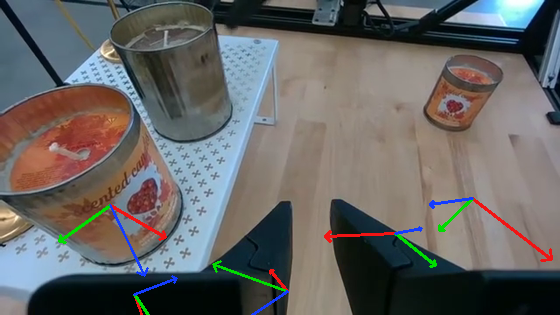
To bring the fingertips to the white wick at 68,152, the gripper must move 12.8 centimeters left, 0.7 centimeters up and 4.9 centimeters forward.
